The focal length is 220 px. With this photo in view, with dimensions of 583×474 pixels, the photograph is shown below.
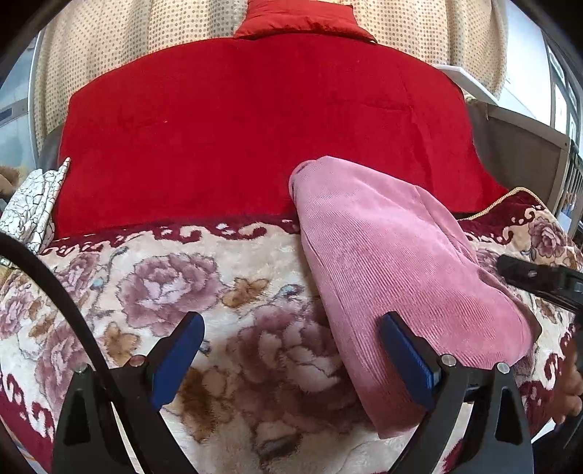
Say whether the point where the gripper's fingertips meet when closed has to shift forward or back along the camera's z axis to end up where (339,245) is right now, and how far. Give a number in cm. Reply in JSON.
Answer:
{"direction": "forward", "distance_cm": 4.6}

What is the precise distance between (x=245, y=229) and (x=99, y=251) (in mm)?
279

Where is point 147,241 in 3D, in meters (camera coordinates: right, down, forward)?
(-0.223, -0.014, 0.298)

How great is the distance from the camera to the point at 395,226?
0.170 m

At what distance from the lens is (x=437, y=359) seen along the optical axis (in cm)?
6.5

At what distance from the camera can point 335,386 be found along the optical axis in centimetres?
14.4

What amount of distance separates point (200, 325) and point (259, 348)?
90 mm

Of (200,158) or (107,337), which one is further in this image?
(200,158)

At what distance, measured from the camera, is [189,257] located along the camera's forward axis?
0.913ft

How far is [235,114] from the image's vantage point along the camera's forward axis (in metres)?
0.405

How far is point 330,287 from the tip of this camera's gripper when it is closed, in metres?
0.042

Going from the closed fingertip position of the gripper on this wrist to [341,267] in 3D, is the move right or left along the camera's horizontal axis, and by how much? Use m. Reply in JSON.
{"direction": "right", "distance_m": 0.037}

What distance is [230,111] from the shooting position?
40.4cm

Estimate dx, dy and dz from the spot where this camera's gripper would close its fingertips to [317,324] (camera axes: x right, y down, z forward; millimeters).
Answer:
(24, 32, 65)

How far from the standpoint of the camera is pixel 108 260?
0.263 m

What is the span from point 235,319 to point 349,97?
20.14 inches

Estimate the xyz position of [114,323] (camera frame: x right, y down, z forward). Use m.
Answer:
(-0.189, 0.078, 0.175)

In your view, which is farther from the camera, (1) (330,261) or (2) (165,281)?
(2) (165,281)

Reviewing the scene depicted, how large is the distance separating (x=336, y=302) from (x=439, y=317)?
0.232ft

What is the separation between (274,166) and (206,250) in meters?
0.220

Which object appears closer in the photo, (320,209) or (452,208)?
(320,209)

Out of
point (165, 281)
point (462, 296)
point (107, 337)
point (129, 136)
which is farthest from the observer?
point (129, 136)

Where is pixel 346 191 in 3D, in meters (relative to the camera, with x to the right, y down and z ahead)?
(0.061, -0.064, 0.231)

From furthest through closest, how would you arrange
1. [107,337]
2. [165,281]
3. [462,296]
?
[165,281]
[107,337]
[462,296]

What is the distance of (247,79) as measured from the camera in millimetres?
401

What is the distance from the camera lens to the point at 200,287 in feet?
0.789

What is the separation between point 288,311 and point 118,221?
0.427 metres
